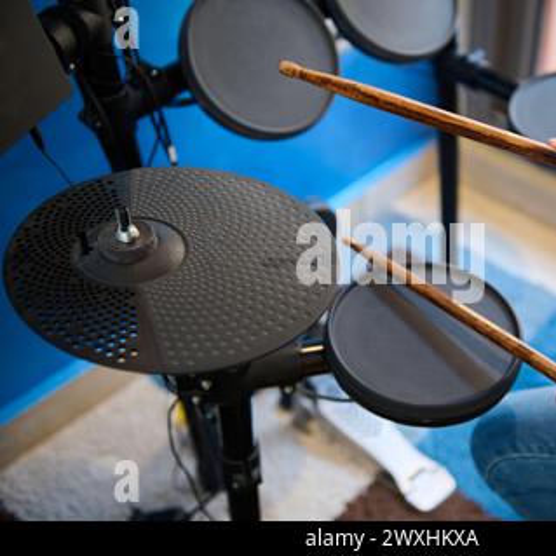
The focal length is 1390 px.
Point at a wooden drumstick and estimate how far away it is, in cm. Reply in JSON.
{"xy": [447, 121], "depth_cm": 125.1}
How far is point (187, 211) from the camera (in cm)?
124.4
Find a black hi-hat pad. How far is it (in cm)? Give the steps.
Location: (168, 271)
Opposite edges: (7, 271), (332, 281)
Size in pixels = √((332 - 7)² + (281 - 271)²) = 325 px
Physical size ≈ 27.7 cm
Depth = focal length × physical size / size in pixels = 1390 × 27.7 / 325 = 118.5 cm
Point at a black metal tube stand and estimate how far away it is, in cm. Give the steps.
Location: (448, 154)
Opposite edges: (447, 49), (450, 262)
Size in pixels = √((450 - 447)² + (262 - 49)²) = 213 px
Physical size ≈ 27.7 cm
Depth = focal length × physical size / size in pixels = 1390 × 27.7 / 213 = 180.8 cm
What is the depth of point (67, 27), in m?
1.281
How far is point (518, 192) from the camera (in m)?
2.130
